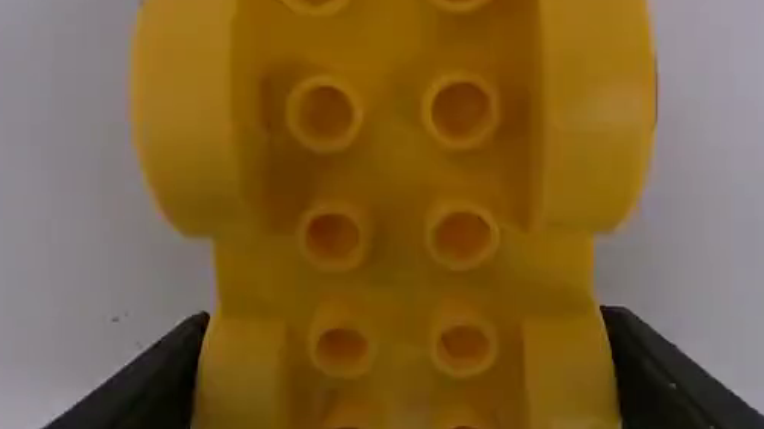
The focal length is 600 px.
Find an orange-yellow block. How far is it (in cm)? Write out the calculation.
Location: (394, 98)
Edge pixels: (154, 191), (638, 191)
Span in the image = 638 − 154 = 484 px
True span ≈ 5.4 cm
Depth = focal length × true span / span in the image = 600 × 5.4 / 484 = 6.7 cm
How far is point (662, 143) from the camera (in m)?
0.097
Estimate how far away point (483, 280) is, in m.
0.075
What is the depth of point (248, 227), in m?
0.070
